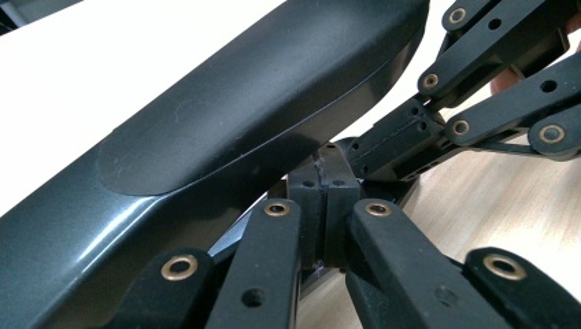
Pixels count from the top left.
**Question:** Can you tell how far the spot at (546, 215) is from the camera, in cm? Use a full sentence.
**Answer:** The spot at (546, 215) lies at roughly 13.2cm from the camera.

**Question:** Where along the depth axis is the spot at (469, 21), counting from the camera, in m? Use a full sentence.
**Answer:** The camera sees the spot at (469, 21) at a depth of 0.099m.

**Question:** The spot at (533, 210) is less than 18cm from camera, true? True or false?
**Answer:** true

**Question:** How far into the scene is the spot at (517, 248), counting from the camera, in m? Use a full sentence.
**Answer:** The spot at (517, 248) has a depth from the camera of 0.125m.

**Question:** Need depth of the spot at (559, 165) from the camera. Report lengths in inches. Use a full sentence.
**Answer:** The range from the camera to the spot at (559, 165) is 5.8in.

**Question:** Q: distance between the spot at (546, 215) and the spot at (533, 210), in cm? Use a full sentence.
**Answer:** The distance separating the spot at (546, 215) and the spot at (533, 210) is roughly 0.5cm.

